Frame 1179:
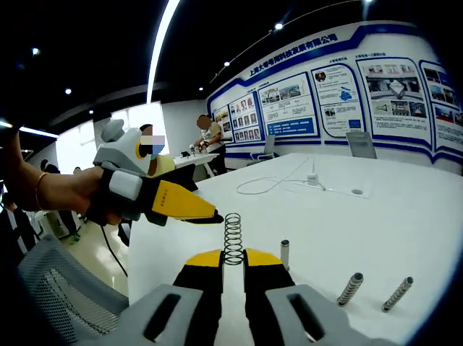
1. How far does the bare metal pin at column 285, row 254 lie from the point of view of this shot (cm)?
17.8
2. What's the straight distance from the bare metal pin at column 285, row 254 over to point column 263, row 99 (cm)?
297.4
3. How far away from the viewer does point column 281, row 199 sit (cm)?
43.1
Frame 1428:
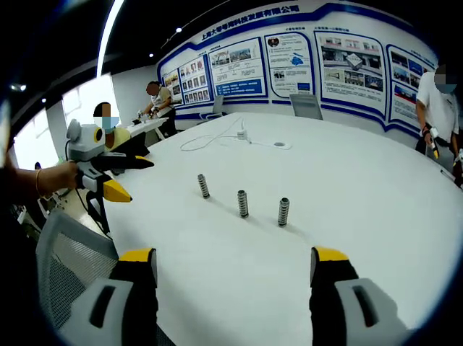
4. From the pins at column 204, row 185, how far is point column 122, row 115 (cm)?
456.5
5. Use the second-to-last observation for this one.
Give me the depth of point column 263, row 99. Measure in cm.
261.1
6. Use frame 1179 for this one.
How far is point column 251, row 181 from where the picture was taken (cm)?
65.7
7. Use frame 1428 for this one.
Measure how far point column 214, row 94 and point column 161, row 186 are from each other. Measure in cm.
286.5
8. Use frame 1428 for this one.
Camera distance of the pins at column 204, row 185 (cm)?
32.6
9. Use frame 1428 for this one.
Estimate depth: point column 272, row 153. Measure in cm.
49.0
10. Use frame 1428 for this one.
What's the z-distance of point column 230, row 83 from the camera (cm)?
235.0
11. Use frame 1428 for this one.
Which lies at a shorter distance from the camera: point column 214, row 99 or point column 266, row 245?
point column 266, row 245
